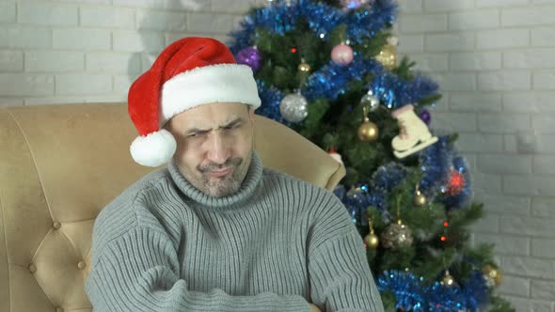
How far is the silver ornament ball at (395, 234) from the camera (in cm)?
266.4
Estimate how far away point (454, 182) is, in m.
2.861
